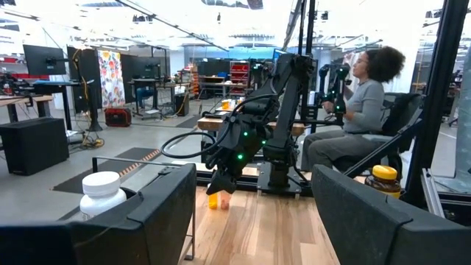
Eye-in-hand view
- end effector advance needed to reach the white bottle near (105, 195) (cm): 20.3
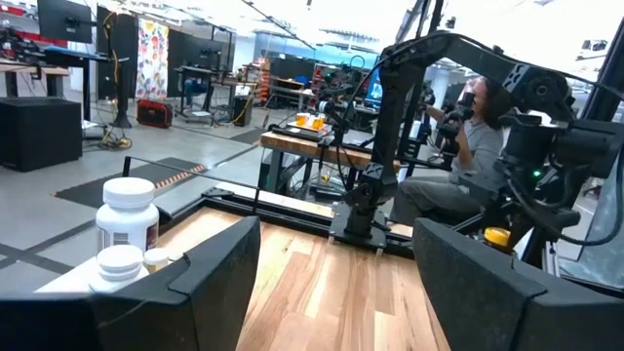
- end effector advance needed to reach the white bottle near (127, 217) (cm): 21.1
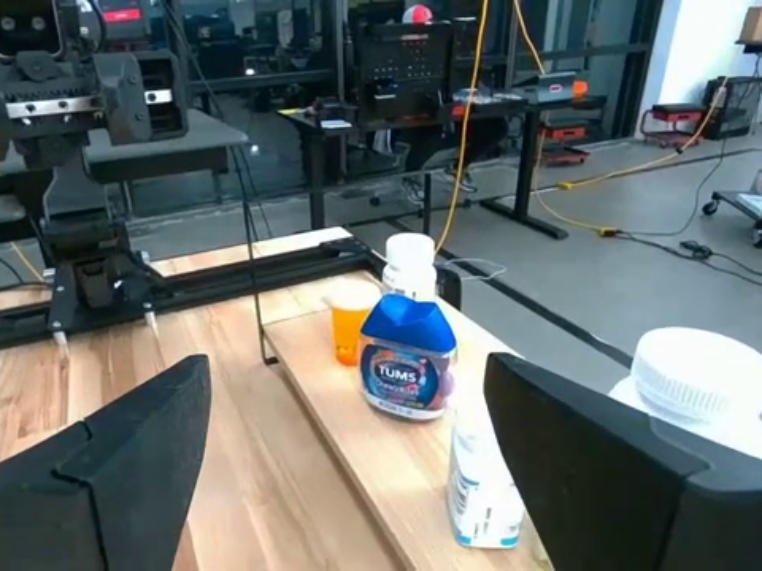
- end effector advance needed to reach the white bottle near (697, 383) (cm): 9.9
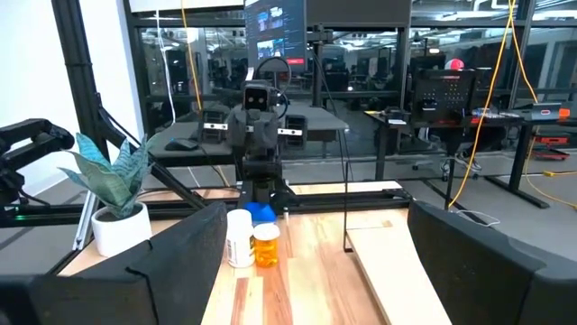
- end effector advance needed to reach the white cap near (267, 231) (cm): 34.2
